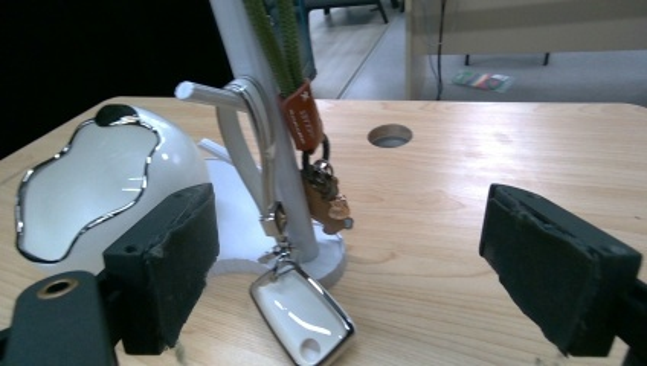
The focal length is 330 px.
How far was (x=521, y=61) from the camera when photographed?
1919mm

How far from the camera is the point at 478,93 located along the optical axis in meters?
1.700

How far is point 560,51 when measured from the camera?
1213 mm

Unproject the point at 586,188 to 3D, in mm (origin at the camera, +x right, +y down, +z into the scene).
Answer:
(214, 5, 267)

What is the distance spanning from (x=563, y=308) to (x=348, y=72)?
2263 mm

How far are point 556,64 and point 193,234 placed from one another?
228.4 cm

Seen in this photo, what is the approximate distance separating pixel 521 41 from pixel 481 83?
1.851 ft

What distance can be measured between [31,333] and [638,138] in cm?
42.3

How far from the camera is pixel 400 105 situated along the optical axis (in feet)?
1.386

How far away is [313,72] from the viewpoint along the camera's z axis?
2.096 m

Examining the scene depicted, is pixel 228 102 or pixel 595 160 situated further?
pixel 595 160

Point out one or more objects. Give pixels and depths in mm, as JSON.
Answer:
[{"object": "stand", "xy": [229, 29], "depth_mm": 143}, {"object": "orange tag", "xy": [301, 118], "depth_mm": 169}, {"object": "silver-framed white tag", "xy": [301, 310], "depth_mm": 201}]

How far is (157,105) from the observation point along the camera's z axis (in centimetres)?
55.6

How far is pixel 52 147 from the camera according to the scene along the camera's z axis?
1.618 feet

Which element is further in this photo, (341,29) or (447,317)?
(341,29)

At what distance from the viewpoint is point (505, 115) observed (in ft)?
1.204

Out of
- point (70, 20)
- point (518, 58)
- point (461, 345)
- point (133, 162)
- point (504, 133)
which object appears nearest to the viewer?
point (461, 345)

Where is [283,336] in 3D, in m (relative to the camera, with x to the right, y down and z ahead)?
(-0.024, 0.091, 0.196)
